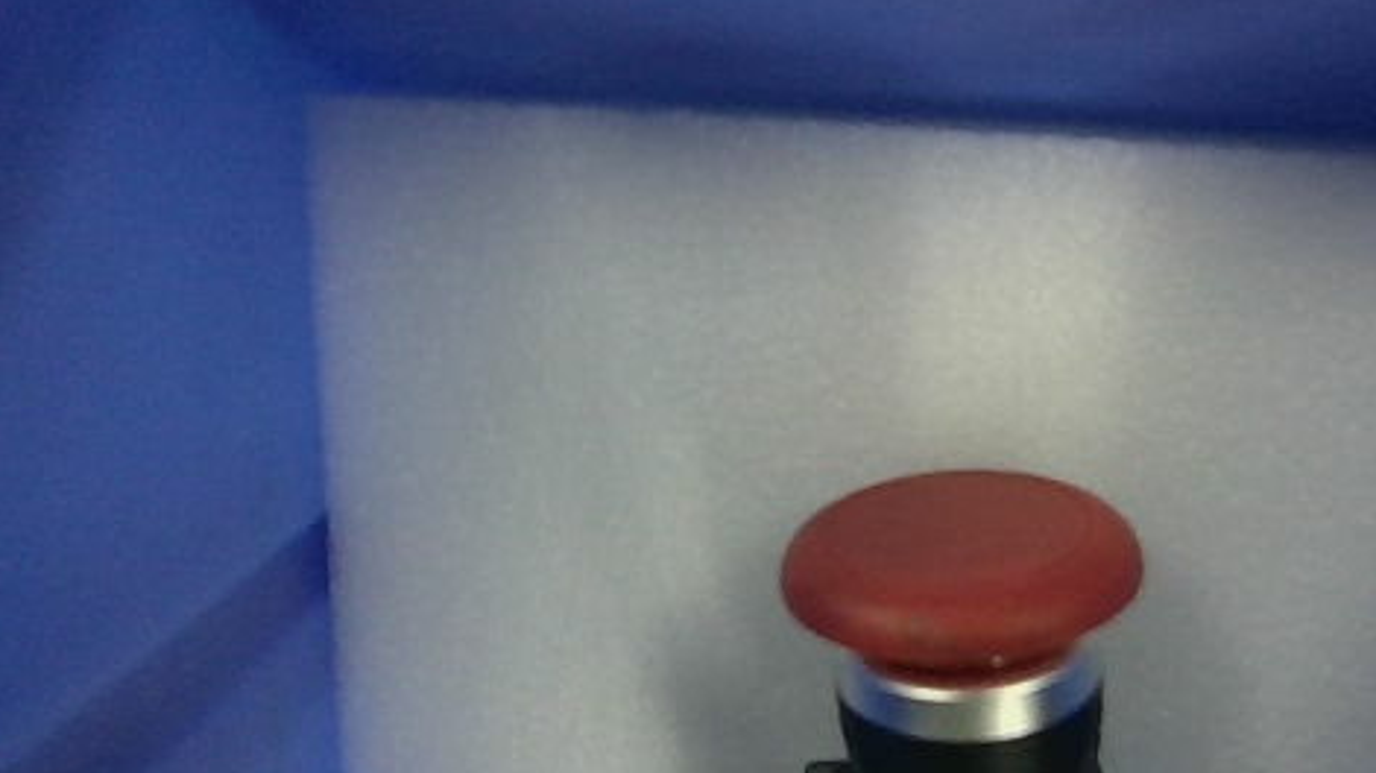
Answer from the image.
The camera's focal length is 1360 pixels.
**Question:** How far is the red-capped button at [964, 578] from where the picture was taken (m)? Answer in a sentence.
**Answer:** Relative to the camera, the red-capped button at [964, 578] sits at a depth of 0.142 m.

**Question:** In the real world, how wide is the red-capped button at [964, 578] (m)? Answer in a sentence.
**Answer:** A grasp on the red-capped button at [964, 578] requires a jaw opening of about 0.040 m.

